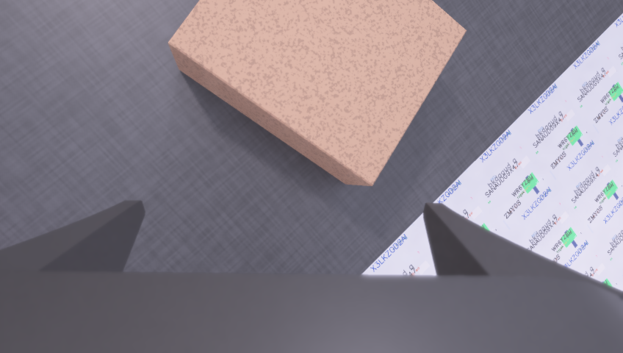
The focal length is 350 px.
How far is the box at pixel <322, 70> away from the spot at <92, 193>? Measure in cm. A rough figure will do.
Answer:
15 cm
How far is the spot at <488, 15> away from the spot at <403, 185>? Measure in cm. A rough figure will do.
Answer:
15 cm
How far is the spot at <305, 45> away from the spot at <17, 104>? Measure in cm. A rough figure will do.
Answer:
16 cm
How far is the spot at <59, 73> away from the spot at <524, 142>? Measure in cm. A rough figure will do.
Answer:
111 cm
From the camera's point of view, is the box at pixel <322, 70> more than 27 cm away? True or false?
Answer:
false
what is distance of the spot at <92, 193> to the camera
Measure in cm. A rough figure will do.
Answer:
20 cm
